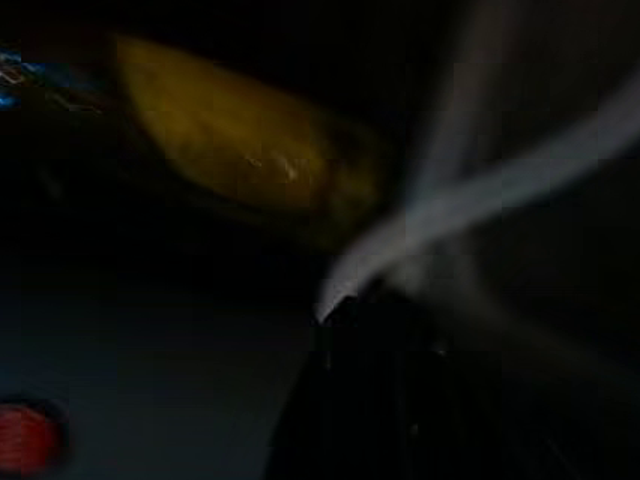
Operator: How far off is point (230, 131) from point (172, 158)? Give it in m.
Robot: 0.037
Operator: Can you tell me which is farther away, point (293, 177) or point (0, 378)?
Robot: point (293, 177)
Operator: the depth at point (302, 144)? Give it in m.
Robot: 0.364
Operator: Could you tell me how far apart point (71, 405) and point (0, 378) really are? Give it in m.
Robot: 0.032
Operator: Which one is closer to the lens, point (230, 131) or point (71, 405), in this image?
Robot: point (71, 405)
